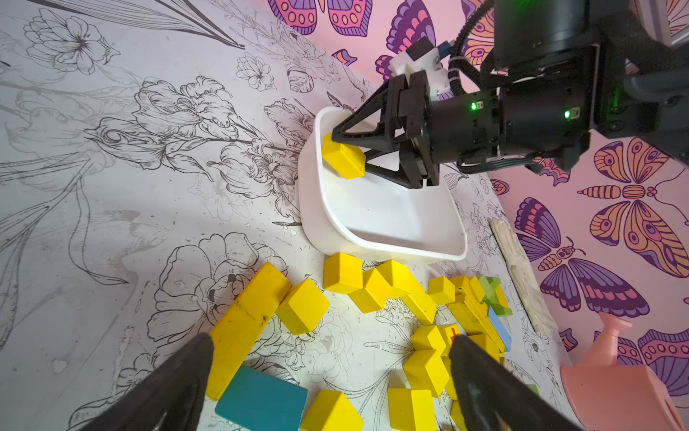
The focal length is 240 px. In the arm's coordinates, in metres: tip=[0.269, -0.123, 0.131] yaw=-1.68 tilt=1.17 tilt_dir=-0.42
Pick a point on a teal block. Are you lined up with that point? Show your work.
Teal block: pixel (261, 399)
Where the gripper would land if it went straight down: (243, 365)
Offset right in the image ~ 0.014 m
Offset up in the image ~ -0.018 m
Image right, in the arm's axes = (cos(yaw), sin(yaw)) = (cos(-1.68), sin(-1.68)) = (-0.109, -0.994)
Image up, in the arm's axes = (-sin(yaw), cos(yaw)) = (0.994, -0.109)
Move = offset right * image right + offset up * image up = 0.014 * (-0.109, -0.994) + (-0.018) * (0.994, -0.109) = (-0.019, -0.012) m
Target = tip + move = (0.269, -0.123) + (-0.019, -0.012) = (0.250, -0.135) m
Length of the move = sqrt((-0.019)**2 + (-0.012)**2) = 0.022 m
Lined up (within 0.02 m)? 0.022 >= 0.02, so no
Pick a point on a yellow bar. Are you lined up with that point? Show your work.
Yellow bar: pixel (246, 320)
Where the gripper would land if it went straight down: (243, 365)
Offset right in the image ~ -0.004 m
Offset up in the image ~ 0.027 m
Image right, in the arm's axes = (cos(yaw), sin(yaw)) = (cos(-1.68), sin(-1.68)) = (-0.109, -0.994)
Image up, in the arm's axes = (-sin(yaw), cos(yaw)) = (0.994, -0.109)
Move = offset right * image right + offset up * image up = -0.004 * (-0.109, -0.994) + 0.027 * (0.994, -0.109) = (0.027, 0.001) m
Target = tip + move = (0.269, -0.123) + (0.027, 0.001) = (0.296, -0.122) m
Length of the move = sqrt(0.027**2 + 0.001**2) = 0.027 m
Lined up (within 0.02 m)? 0.027 >= 0.02, so no
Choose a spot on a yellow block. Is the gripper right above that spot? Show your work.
Yellow block: pixel (343, 158)
Where the gripper would land if it went straight down: (243, 365)
Offset right in the image ~ 0.071 m
Offset up in the image ~ 0.206 m
Image right, in the arm's axes = (cos(yaw), sin(yaw)) = (cos(-1.68), sin(-1.68)) = (-0.109, -0.994)
Image up, in the arm's axes = (-sin(yaw), cos(yaw)) = (0.994, -0.109)
Move = offset right * image right + offset up * image up = 0.071 * (-0.109, -0.994) + 0.206 * (0.994, -0.109) = (0.197, -0.093) m
Target = tip + move = (0.269, -0.123) + (0.197, -0.093) = (0.466, -0.216) m
Length of the move = sqrt(0.197**2 + (-0.093)**2) = 0.218 m
Lined up (within 0.02 m)? 0.218 >= 0.02, so no
